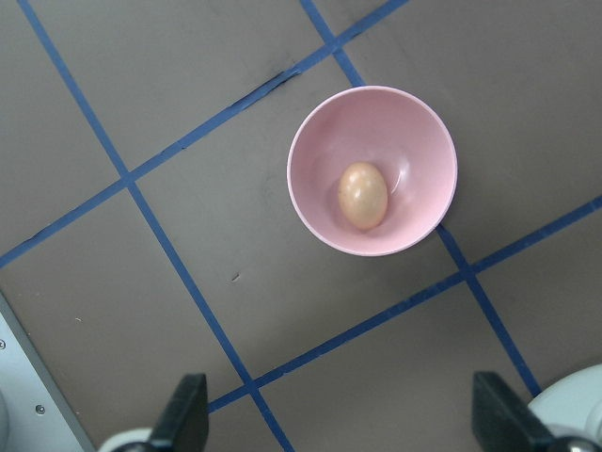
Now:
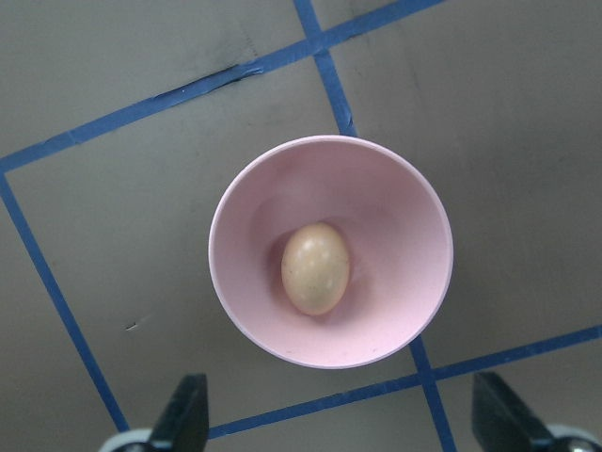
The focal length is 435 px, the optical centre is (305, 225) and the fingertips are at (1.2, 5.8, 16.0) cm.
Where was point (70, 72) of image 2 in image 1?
[173, 102]
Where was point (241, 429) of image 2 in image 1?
[331, 348]
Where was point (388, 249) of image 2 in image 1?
[412, 174]
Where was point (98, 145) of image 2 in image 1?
[197, 147]
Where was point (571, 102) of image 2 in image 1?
[517, 42]
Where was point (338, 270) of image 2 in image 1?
[379, 189]
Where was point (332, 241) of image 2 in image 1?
[370, 170]
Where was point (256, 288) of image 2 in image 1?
[324, 218]
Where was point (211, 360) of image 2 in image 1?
[298, 294]
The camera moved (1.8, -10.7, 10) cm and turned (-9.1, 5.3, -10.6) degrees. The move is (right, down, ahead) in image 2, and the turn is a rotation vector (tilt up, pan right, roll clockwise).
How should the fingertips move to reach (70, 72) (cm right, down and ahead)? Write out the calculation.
Same point in image 1: (173, 102)
Lens distortion: small
Without the rotation = (173, 102) rotated by (9.1, -5.3, 10.6) degrees = (152, -11)
Disparity in y = -11 - 72 = -83 px
Pixels from centre = -11 - 225 = -236 px
Depth = (focal length * move down - pixels from centre * move ahead) / disparity = (435 * (-10.7) - (-236) * 10) / (-83) = (-4654.5 - (-2360)) / (-83) = -2294.5 / (-83) = 27.6 cm
Right of the camera = (x - centre x) * depth / focal length = (70 - 305) * 27.6 / 435 = -14.9 cm
Down from the camera = (y - centre y) * depth / focal length = (72 - 225) * 27.6 / 435 = -9.7 cm
From the fingertips = (right, down, depth) - fingertips = (-14.9, -9.7, 27.6) - (1.2, 5.8, 16.0) = (-16.1, -15.5, 11.6) cm
Between the fingers? no
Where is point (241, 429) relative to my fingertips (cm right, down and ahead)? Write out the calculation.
Same point in image 1: (331, 348)
Lens distortion: small
Without the rotation = (331, 348) rotated by (9.1, -5.3, 10.6) degrees = (275, 275)
Disparity in y = 275 - 429 = -154 px
Pixels from centre = 275 - 225 = 50 px
Depth = (focal length * move down - pixels from centre * move ahead) / disparity = (435 * (-10.7) - 50 * 10) / (-154) = (-4654.5 - 500) / (-154) = -5154.5 / (-154) = 33.5 cm
Right of the camera = (x - centre x) * depth / focal length = (241 - 305) * 33.5 / 435 = -4.9 cm
Down from the camera = (y - centre y) * depth / focal length = (429 - 225) * 33.5 / 435 = 15.7 cm
From the fingertips = (right, down, depth) - fingertips = (-4.9, 15.7, 33.5) - (1.2, 5.8, 16.0) = (-6.1, 9.9, 17.5) cm
Between the fingers? no
